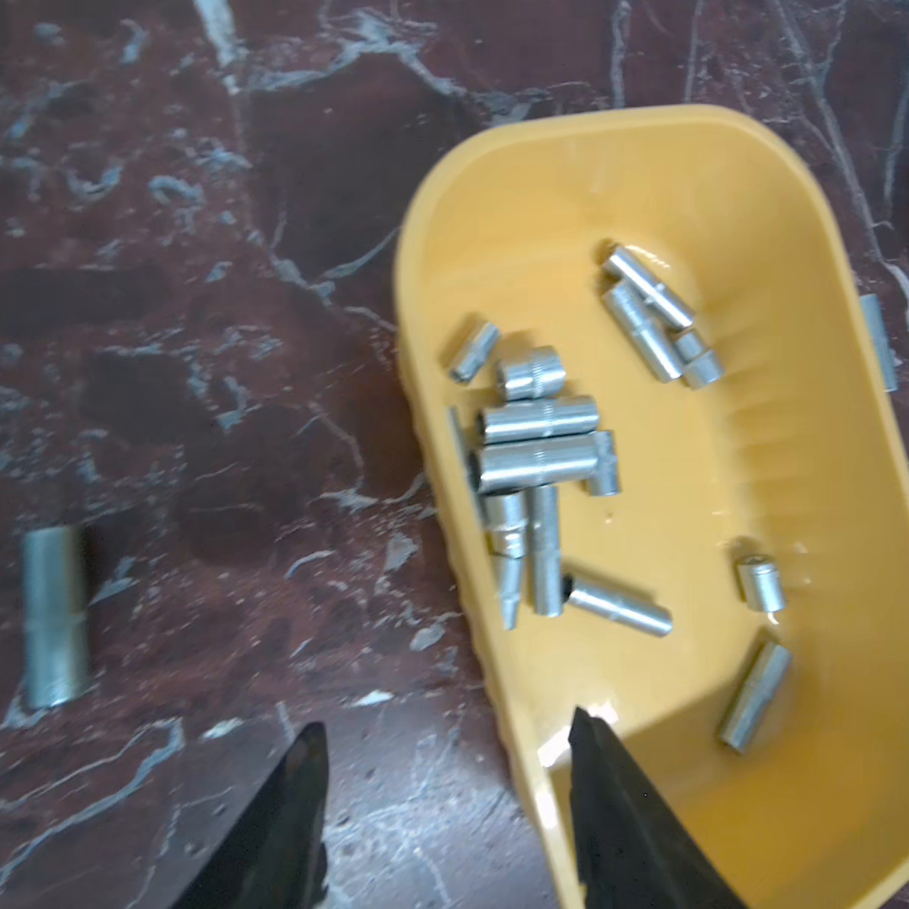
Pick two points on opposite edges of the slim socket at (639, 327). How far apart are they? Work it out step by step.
Actual size ≈ 4.6 cm
Opposite edges: (612, 287), (675, 379)
Size in pixels = sqrt((675 - 612)^2 + (379 - 287)^2) = 112 px
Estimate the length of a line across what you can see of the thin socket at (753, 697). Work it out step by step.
Actual size ≈ 4.6 cm
Opposite edges: (728, 746), (780, 646)
Size in pixels = sqrt((780 - 728)^2 + (746 - 646)^2) = 113 px
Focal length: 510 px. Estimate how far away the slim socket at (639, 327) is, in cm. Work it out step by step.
Depth = focal length * actual size / size in pixels = 510 * 4.6 / 112 = 20.9 cm
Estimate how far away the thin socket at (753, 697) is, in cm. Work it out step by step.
Depth = focal length * actual size / size in pixels = 510 * 4.6 / 113 = 20.8 cm
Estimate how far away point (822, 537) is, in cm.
21.1
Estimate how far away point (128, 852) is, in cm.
16.0
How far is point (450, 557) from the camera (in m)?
0.196
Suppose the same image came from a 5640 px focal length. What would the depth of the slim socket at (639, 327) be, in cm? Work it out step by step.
Depth = focal length * actual size / size in pixels = 5640 * 4.6 / 112 = 231.6 cm
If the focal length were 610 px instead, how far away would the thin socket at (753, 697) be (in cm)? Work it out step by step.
Depth = focal length * actual size / size in pixels = 610 * 4.6 / 113 = 24.8 cm
